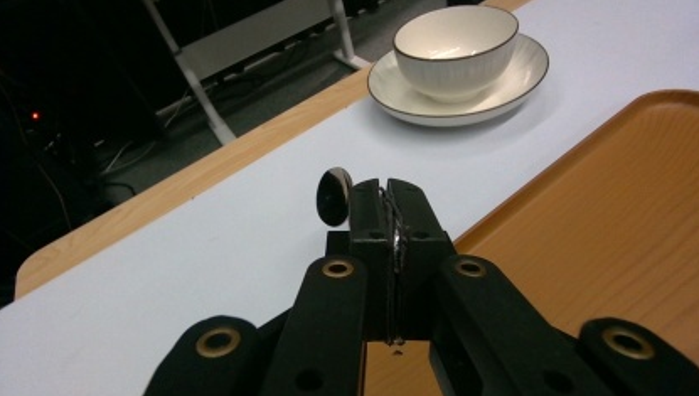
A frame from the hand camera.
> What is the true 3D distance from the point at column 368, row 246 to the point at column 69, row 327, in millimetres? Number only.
333
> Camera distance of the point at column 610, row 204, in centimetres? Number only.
25.6
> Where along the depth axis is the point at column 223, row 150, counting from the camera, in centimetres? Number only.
46.3
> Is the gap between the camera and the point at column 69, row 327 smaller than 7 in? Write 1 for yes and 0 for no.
0
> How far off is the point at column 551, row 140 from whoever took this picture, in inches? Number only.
12.5
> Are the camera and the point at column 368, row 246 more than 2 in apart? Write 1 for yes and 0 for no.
1
